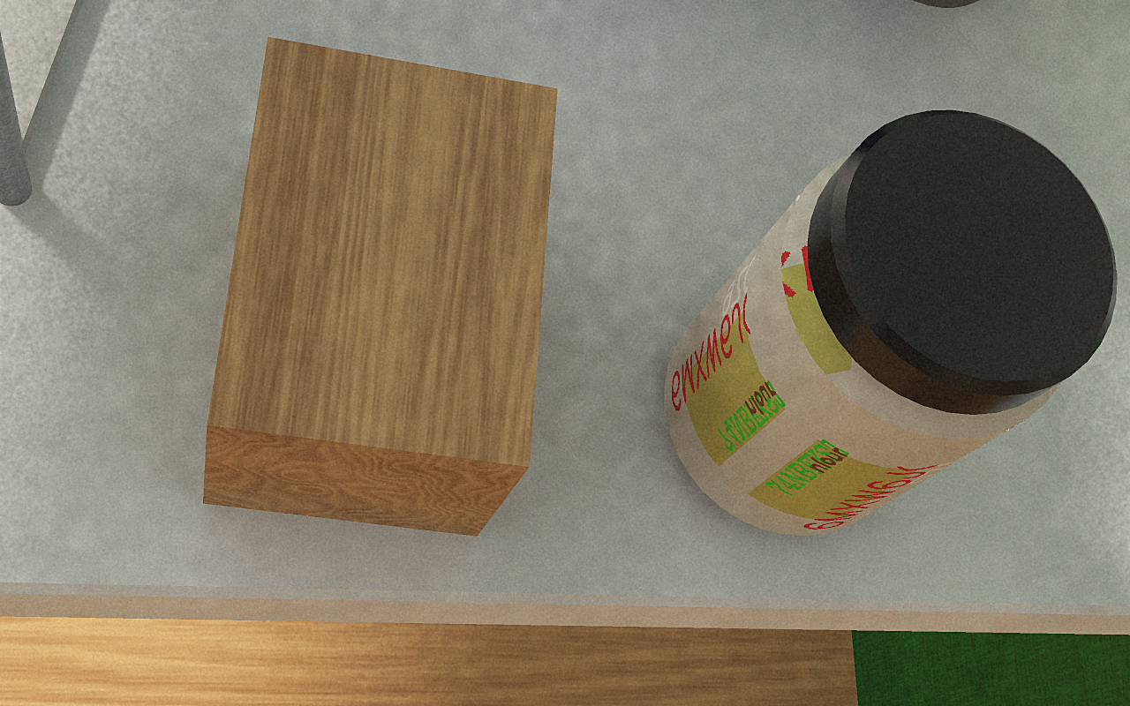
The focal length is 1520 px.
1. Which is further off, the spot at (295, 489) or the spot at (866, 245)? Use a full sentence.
Checking the spot at (295, 489) against the spot at (866, 245), the farther from the camera turns out to be the spot at (295, 489).
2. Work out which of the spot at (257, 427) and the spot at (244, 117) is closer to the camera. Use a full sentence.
Comparing the spot at (257, 427) with the spot at (244, 117), the nearer to the camera is the spot at (257, 427).
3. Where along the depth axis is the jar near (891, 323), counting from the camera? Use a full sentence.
The depth of the jar near (891, 323) is 26.8 centimeters.
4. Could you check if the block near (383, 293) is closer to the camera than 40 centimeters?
Yep.
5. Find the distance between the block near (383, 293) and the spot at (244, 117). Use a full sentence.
The block near (383, 293) and the spot at (244, 117) sit about 9.2 centimeters from each other.
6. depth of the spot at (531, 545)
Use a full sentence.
In camera coordinates, the spot at (531, 545) has a depth of 34.7 centimeters.
